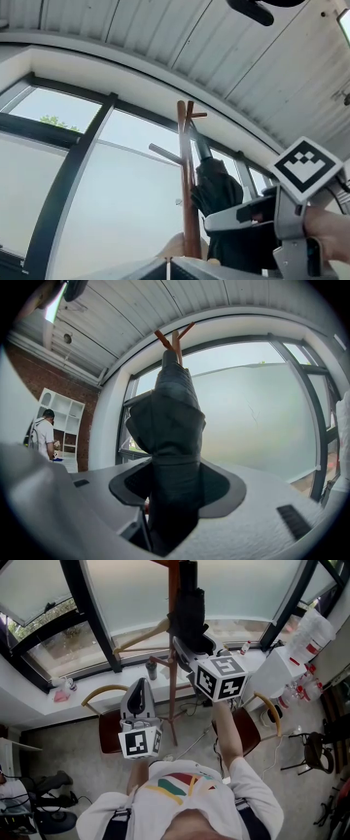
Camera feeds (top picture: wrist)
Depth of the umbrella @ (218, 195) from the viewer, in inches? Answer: 8.6 inches.
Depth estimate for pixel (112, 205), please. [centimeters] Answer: Looks like 75.1 centimeters.
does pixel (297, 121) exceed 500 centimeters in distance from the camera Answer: No.
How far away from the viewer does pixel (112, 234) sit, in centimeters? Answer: Roughly 62.8 centimeters.
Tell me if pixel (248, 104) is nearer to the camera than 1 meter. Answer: No.
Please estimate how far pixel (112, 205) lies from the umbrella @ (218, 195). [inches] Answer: That's roughly 29.4 inches.
